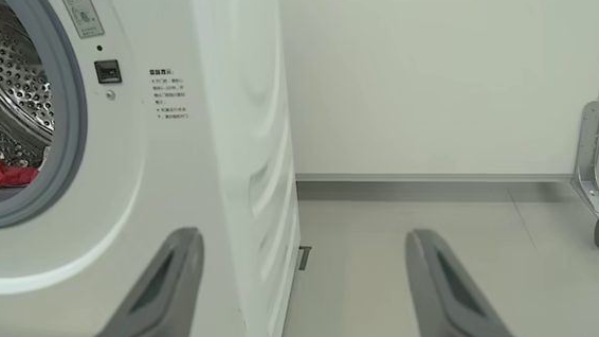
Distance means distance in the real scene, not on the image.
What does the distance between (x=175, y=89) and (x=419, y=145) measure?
2.336ft

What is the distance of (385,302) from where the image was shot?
0.850 meters

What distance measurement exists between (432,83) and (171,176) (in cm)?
66.3

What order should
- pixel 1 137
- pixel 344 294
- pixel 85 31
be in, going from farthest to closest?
1. pixel 344 294
2. pixel 1 137
3. pixel 85 31

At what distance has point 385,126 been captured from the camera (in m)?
1.060

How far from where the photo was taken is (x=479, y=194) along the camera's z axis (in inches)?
46.76

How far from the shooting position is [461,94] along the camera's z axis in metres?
1.015

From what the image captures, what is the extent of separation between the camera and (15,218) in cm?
54.5

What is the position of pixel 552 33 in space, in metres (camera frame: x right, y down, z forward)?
(0.442, -0.234, 0.947)

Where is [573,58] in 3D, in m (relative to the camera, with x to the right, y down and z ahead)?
(0.487, -0.194, 0.963)

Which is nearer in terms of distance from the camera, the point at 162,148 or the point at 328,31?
the point at 162,148

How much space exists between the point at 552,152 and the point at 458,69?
0.261 metres

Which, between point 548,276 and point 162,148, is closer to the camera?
point 162,148

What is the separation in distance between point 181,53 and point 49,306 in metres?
0.338

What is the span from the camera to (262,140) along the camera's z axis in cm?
66.8

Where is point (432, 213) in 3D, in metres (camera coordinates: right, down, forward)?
(0.284, 0.096, 1.116)

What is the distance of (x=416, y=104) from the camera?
3.389 ft

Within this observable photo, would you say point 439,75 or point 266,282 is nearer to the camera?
point 266,282

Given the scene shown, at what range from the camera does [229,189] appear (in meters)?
0.506

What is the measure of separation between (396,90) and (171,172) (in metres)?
0.640

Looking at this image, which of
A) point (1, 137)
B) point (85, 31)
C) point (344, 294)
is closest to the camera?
point (85, 31)

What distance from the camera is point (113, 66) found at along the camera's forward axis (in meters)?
0.466

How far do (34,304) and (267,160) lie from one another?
1.092ft
